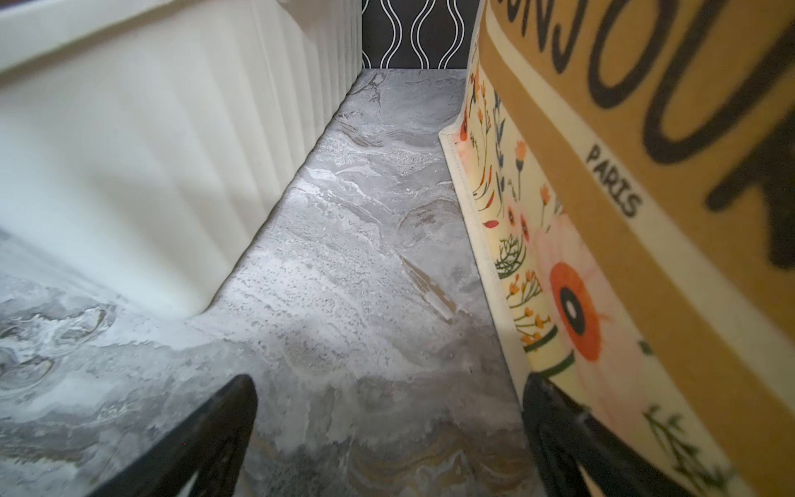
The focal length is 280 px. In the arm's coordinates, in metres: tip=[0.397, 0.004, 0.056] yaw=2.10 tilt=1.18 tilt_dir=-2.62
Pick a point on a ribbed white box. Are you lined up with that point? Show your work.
Ribbed white box: pixel (172, 150)
Going straight down, the gripper lands at: (389, 419)
Offset right in the image ≈ -0.090 m
Offset up in the image ≈ 0.072 m
Image right, in the arm's axes = (cos(yaw), sin(yaw)) = (cos(2.10), sin(2.10)) = (-0.505, 0.863)
Image up, in the arm's axes = (-sin(yaw), cos(yaw)) = (-0.863, -0.505)
Move = offset right · image right + offset up · image up = -0.090 · (-0.505, 0.863) + 0.072 · (-0.863, -0.505) = (-0.017, -0.114) m
New position = tip + move = (0.397, 0.004) + (-0.017, -0.114) = (0.380, -0.110) m
Distance to move = √((-0.017)² + (-0.114)²) = 0.115 m
Lined up (within 0.02 m)? 0.115 ≥ 0.02, so no
